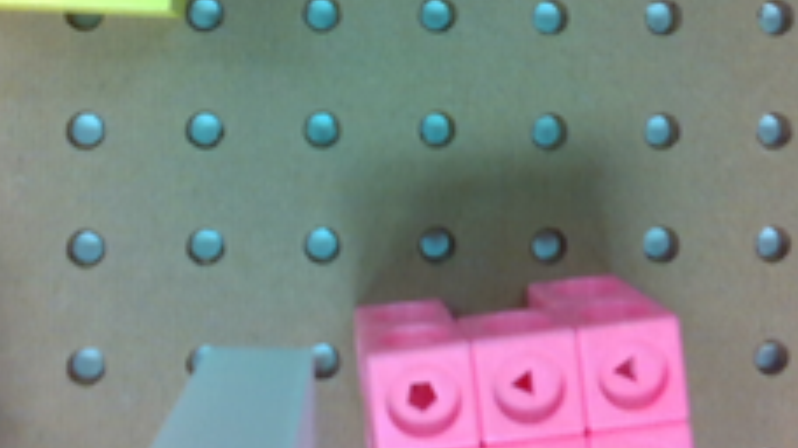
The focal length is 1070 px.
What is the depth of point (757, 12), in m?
0.24
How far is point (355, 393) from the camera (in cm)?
23.7
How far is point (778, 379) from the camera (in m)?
0.24
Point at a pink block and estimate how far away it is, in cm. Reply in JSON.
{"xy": [526, 358], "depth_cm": 20.0}
